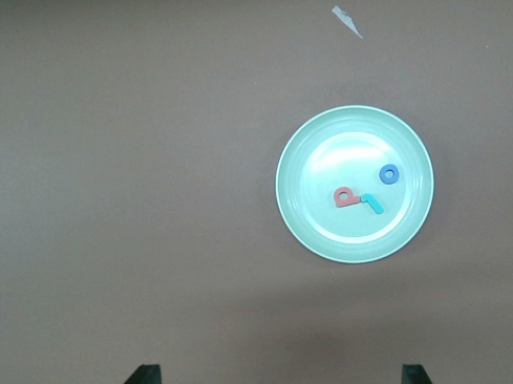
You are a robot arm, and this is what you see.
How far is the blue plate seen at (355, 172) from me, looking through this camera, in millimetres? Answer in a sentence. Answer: The z-distance from the camera to the blue plate seen at (355, 172) is 530 mm.
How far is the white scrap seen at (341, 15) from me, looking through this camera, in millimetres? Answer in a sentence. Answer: The z-distance from the camera to the white scrap seen at (341, 15) is 527 mm.
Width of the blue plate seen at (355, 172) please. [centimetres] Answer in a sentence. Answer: The true width of the blue plate seen at (355, 172) is 19.8 cm.
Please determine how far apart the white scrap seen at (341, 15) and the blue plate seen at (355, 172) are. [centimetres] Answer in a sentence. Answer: The segment joining the white scrap seen at (341, 15) and the blue plate seen at (355, 172) has a length of 20.6 cm.
